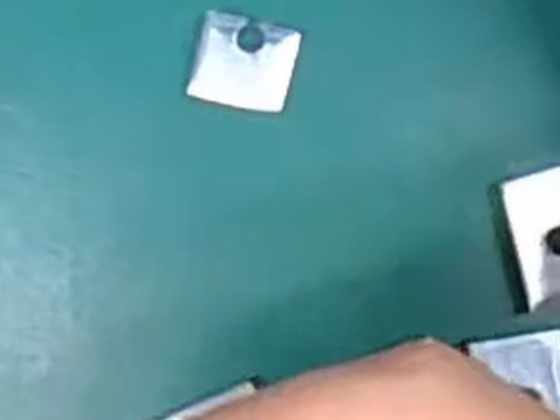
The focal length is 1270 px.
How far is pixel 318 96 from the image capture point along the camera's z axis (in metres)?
0.263

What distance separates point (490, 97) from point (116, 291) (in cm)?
8.8

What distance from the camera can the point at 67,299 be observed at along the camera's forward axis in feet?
0.863

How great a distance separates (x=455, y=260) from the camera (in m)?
0.264

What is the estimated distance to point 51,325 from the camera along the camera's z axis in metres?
0.263

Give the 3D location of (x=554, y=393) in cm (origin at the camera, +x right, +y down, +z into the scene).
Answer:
(5.6, 3.7, 26.1)

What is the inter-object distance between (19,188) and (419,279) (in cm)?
8.5

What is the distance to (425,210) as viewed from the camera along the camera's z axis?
10.40 inches

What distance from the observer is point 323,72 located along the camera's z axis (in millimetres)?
264

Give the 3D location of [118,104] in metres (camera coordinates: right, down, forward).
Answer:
(-0.033, -0.022, 0.262)

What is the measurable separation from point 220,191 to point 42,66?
0.148 ft

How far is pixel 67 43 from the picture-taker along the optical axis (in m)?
0.262

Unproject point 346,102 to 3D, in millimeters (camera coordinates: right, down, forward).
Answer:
(14, -22, 264)

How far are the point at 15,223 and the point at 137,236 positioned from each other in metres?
0.025

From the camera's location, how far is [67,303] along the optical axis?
26.3 cm

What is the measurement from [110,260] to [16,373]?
0.099ft

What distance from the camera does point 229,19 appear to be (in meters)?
0.260
